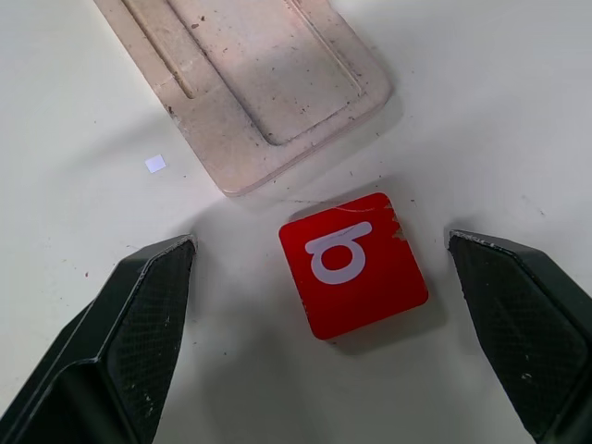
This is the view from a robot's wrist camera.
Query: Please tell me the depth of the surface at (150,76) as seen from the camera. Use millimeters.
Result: 115
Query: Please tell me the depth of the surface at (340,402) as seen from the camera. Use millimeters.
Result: 96
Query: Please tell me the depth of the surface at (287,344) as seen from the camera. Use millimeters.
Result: 100
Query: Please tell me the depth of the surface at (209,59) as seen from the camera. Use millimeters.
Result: 116
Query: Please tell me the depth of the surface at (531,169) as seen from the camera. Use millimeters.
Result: 113
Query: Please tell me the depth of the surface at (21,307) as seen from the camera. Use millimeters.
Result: 105
